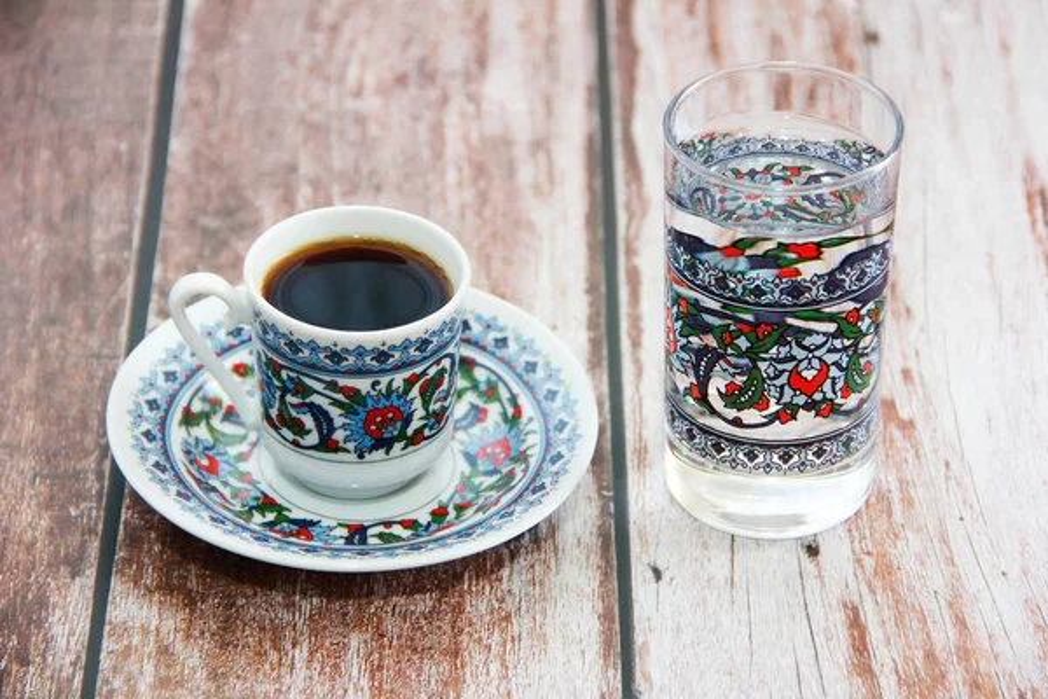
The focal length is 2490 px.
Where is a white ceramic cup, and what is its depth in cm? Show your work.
Location: (339, 371)
Edges: (276, 224), (399, 486)
Size in pixels = sqrt((399 - 276)^2 + (486 - 224)^2) = 289 px
Actual size: about 7.0 cm
Distance from the camera = focal length * actual size / size in pixels = 2490 * 7.0 / 289 = 60.3 cm
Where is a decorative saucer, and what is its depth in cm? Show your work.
Location: (390, 530)
Edges: (117, 456), (592, 446)
Size in pixels = sqrt((592 - 117)^2 + (456 - 446)^2) = 475 px
Actual size: about 11.9 cm
Distance from the camera = focal length * actual size / size in pixels = 2490 * 11.9 / 475 = 62.4 cm
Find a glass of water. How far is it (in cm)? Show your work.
Location: (776, 294)
Edges: (765, 535), (786, 63)
Size in pixels = sqrt((786 - 765)^2 + (535 - 63)^2) = 472 px
Actual size: about 11.4 cm
Distance from the camera = focal length * actual size / size in pixels = 2490 * 11.4 / 472 = 60.1 cm
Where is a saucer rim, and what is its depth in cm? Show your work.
Location: (351, 565)
Edges: (114, 460), (596, 442)
Size in pixels = sqrt((596 - 114)^2 + (460 - 442)^2) = 482 px
Actual size: about 12.0 cm
Distance from the camera = focal length * actual size / size in pixels = 2490 * 12.0 / 482 = 62.0 cm
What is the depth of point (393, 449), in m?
0.61
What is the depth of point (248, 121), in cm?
75.6
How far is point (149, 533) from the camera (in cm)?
61.2
